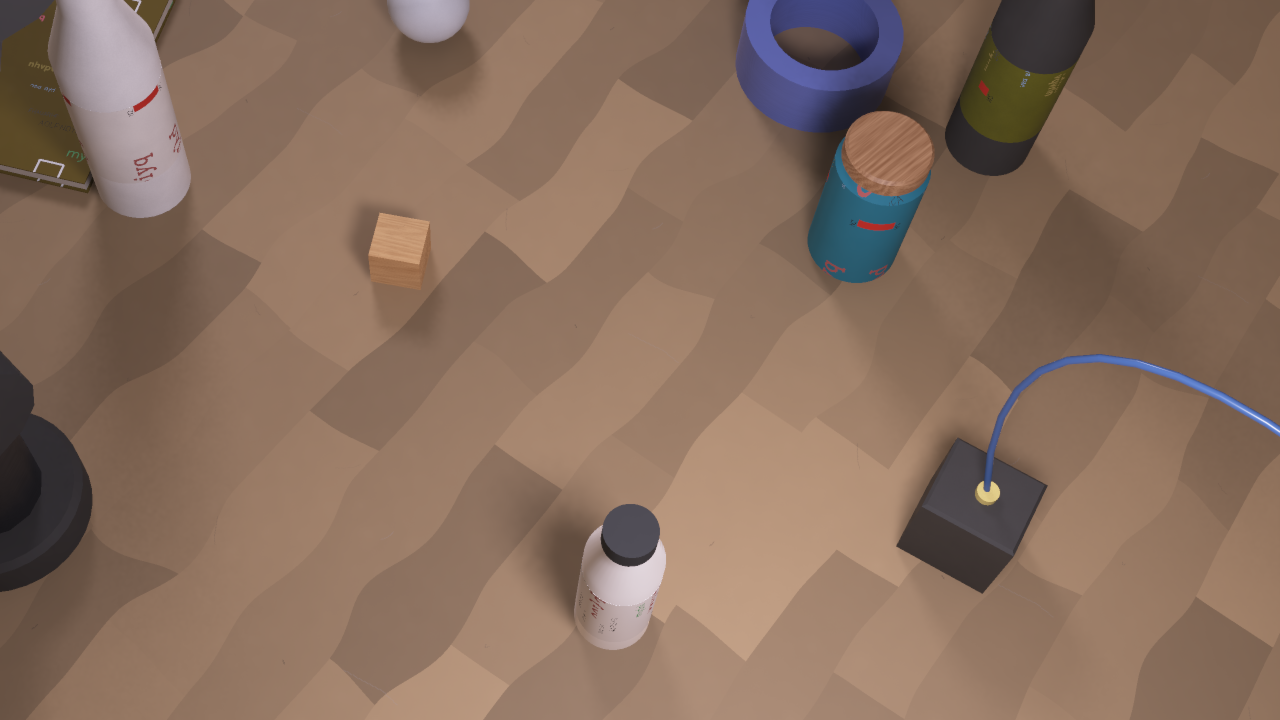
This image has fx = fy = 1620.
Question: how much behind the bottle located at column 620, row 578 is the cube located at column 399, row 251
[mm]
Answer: 165 millimeters

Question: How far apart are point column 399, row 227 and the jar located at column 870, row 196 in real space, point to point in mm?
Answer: 296 millimeters

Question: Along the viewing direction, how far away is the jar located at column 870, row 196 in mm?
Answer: 984 millimeters

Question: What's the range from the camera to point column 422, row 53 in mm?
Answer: 1129 millimeters

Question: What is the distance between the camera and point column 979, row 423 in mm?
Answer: 1035 millimeters

